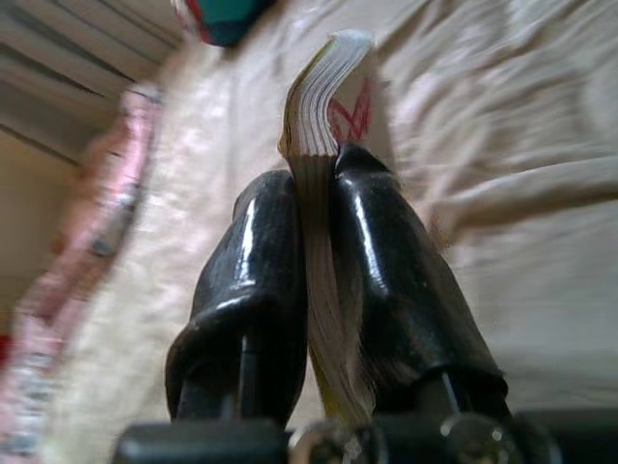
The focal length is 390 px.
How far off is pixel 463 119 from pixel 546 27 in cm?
10.7

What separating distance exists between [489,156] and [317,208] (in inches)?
11.46

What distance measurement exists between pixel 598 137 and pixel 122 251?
851 millimetres

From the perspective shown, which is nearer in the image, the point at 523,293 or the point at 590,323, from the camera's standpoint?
the point at 590,323

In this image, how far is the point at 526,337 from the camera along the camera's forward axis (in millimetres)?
239

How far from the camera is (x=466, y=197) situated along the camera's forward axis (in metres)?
0.32

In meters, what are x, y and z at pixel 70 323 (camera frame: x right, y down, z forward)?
(-0.524, 0.214, 0.860)

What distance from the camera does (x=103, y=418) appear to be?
22.32 inches

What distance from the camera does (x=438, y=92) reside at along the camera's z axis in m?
0.40

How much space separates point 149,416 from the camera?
0.49 meters

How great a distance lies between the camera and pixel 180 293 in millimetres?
582

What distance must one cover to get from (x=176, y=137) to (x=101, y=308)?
1.394 feet

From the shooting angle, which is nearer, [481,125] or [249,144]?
[481,125]

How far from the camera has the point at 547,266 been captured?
0.825 feet

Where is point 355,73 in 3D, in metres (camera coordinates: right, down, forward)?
(0.016, -0.048, 0.117)

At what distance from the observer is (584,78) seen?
0.979ft

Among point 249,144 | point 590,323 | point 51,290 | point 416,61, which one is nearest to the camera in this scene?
point 590,323

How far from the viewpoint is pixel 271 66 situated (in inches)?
28.88

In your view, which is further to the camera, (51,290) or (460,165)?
(51,290)

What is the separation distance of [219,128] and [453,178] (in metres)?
0.56

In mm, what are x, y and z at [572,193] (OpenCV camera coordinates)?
(186, -24, 261)

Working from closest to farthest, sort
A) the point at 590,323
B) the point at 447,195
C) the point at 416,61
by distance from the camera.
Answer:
1. the point at 590,323
2. the point at 447,195
3. the point at 416,61

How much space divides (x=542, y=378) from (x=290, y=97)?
0.747 ft
